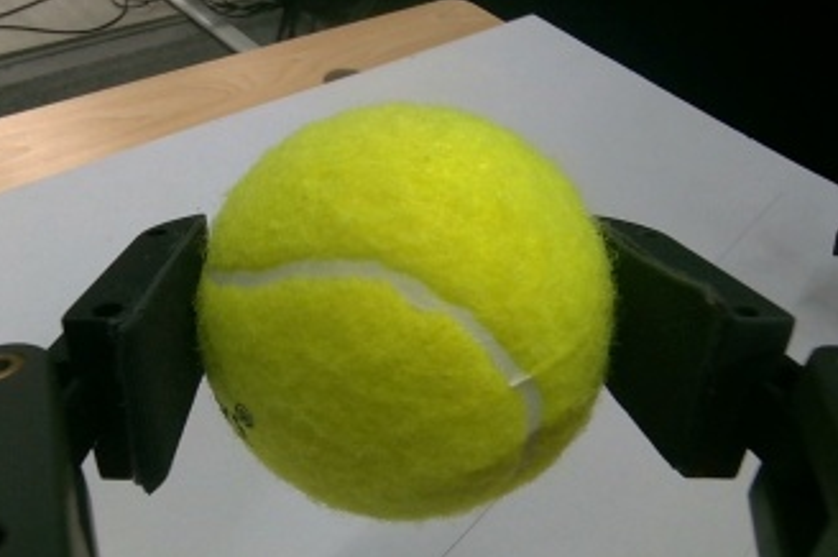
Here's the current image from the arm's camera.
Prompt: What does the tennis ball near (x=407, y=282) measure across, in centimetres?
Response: To grasp the tennis ball near (x=407, y=282), the gripper must open about 6.6 centimetres.

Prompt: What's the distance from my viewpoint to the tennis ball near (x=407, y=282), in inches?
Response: Along the camera's viewing axis, the tennis ball near (x=407, y=282) is 2.9 inches out.

